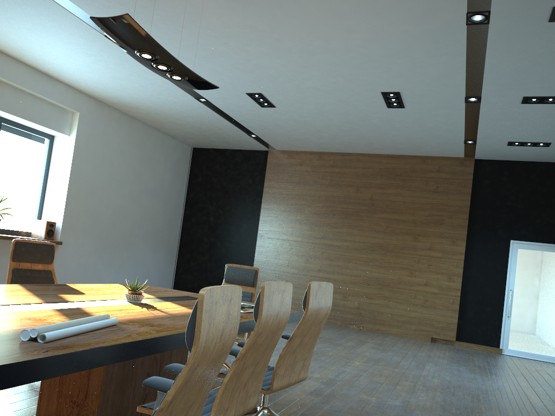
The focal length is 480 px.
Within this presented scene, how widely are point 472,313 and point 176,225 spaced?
6.88 meters

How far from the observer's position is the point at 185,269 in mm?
11677

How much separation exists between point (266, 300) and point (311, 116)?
633 centimetres

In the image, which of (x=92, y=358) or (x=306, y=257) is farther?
(x=306, y=257)

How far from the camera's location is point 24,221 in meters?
8.26

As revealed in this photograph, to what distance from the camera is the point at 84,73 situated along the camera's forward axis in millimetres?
7500

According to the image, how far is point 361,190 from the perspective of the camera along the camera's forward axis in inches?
402

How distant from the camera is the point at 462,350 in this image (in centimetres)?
890

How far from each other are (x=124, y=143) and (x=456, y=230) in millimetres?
6835

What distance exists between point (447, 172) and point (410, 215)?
1.13m

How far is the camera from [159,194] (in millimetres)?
10913

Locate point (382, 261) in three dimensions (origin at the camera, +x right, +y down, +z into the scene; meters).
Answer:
(2.16, 0.65, 9.91)

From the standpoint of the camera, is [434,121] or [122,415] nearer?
[122,415]

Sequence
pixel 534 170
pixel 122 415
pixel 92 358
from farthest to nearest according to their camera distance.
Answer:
pixel 534 170
pixel 122 415
pixel 92 358

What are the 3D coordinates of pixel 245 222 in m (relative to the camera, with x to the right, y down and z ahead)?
(-0.75, -0.18, 11.23)

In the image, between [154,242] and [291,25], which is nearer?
[291,25]

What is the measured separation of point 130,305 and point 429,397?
3.39m

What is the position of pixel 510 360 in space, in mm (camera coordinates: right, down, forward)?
(4080, 2280, 8396)

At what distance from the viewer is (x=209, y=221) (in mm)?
11571

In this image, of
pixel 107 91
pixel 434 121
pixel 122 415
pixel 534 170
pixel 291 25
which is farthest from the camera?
pixel 534 170

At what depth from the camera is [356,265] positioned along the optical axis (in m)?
10.1

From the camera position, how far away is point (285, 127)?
907cm

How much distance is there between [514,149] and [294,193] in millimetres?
4462
